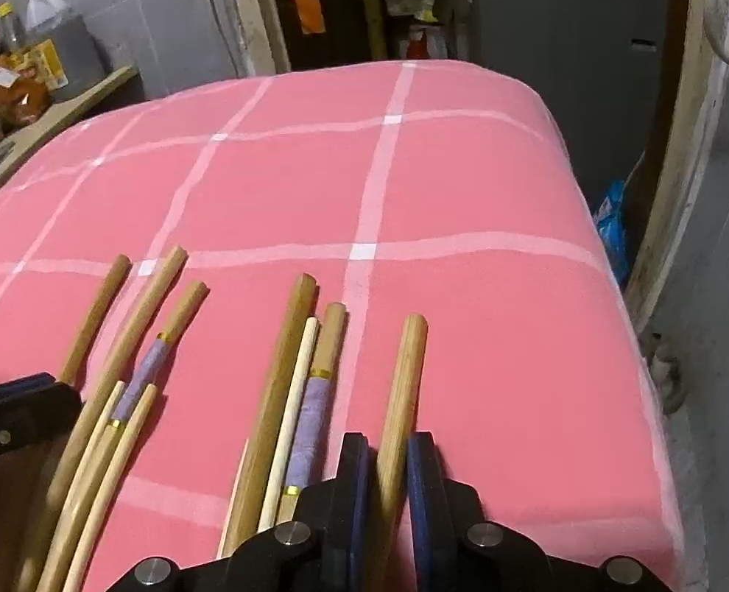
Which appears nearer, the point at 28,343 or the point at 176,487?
the point at 176,487

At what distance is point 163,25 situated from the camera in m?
0.602

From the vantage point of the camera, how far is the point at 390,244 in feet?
0.574

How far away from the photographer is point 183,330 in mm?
167

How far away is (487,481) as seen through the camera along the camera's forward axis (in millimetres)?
112

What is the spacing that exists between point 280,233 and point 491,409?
0.116 meters

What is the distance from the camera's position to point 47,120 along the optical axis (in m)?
0.543

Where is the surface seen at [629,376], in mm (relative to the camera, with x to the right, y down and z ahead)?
(86, 25, 127)

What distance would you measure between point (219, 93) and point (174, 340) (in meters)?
0.249

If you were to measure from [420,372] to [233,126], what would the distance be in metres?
0.218

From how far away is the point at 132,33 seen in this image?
609 millimetres

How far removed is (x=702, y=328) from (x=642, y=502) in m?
0.892

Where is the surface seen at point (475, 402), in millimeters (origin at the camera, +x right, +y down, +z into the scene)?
(33, 31, 128)

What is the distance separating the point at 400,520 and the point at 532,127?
0.220 metres

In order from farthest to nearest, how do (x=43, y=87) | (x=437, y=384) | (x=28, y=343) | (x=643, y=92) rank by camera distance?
1. (x=643, y=92)
2. (x=43, y=87)
3. (x=28, y=343)
4. (x=437, y=384)

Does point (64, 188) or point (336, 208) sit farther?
point (64, 188)

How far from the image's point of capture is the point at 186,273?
190 mm

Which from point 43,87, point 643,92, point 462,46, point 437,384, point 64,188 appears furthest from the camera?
point 462,46

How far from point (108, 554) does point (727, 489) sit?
915 mm

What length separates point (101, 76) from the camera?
24.44 inches

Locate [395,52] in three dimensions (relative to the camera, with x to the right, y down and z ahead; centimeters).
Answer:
(11.7, -98.7, 164.2)

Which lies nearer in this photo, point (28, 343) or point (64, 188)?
point (28, 343)

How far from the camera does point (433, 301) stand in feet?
0.505
